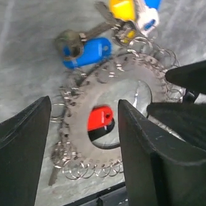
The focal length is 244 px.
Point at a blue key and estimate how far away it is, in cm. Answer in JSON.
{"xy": [90, 51], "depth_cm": 21.2}
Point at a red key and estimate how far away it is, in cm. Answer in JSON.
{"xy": [100, 119], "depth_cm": 24.9}
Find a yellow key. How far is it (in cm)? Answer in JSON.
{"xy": [121, 4], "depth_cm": 21.1}
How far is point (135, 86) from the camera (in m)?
0.262
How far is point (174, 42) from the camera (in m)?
0.263
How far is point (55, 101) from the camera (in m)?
0.220
